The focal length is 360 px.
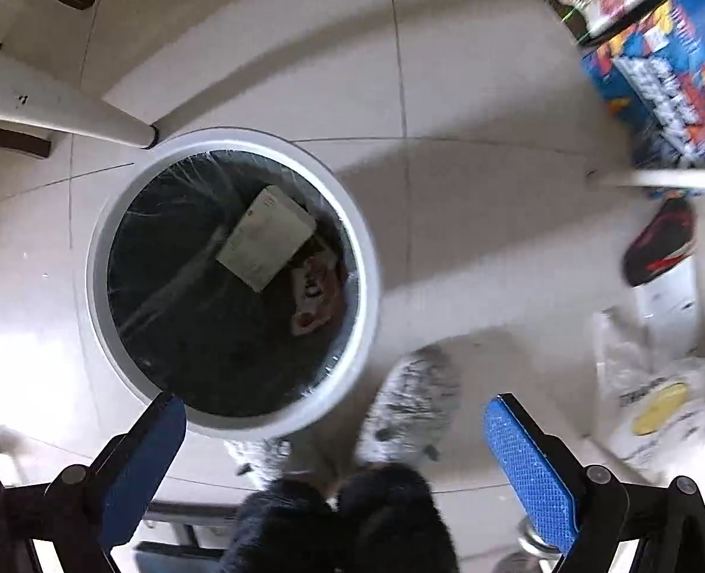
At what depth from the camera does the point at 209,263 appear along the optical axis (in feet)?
1.391

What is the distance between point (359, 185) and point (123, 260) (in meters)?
0.325

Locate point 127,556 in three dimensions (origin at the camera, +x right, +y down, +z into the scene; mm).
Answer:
(-585, 714, 619)

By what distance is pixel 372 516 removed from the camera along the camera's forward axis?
1.269ft

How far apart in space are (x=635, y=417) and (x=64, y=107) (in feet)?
2.989

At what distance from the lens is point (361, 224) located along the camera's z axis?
24.0cm

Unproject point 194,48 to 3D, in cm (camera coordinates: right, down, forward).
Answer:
(-25.2, -39.3, 46.1)

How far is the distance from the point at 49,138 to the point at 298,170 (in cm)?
63.1

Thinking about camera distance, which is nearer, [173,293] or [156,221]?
[156,221]

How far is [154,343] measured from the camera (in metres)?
0.309

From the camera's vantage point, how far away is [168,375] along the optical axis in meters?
0.299

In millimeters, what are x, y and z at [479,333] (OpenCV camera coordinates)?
(192, 70, 524)

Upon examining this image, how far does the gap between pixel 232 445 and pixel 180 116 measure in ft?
1.669

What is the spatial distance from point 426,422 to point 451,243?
0.255 meters

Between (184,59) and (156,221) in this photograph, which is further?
(184,59)

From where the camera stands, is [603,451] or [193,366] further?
[603,451]

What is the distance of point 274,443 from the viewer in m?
0.467

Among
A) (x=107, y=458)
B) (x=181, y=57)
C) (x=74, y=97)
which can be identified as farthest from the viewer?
(x=181, y=57)

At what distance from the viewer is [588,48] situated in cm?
42.2

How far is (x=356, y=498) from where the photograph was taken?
425 millimetres

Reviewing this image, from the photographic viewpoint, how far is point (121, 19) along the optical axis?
1.461ft

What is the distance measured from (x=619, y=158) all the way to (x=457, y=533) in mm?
763

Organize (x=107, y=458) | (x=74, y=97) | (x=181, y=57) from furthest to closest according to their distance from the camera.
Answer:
(x=181, y=57) → (x=74, y=97) → (x=107, y=458)
